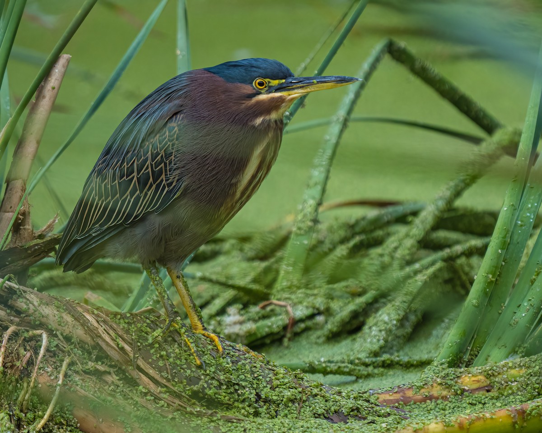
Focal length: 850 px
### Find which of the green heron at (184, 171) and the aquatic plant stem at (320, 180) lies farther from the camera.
The aquatic plant stem.

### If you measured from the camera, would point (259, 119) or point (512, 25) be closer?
Point (512, 25).

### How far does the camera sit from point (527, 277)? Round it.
About 52 cm.

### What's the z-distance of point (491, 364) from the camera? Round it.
About 52 cm.

